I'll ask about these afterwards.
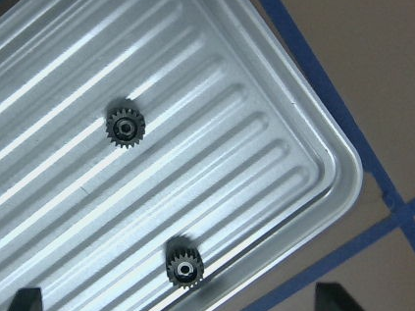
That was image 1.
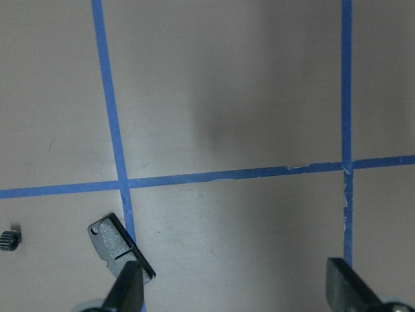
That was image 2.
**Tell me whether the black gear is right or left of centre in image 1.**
left

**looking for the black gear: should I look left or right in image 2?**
left

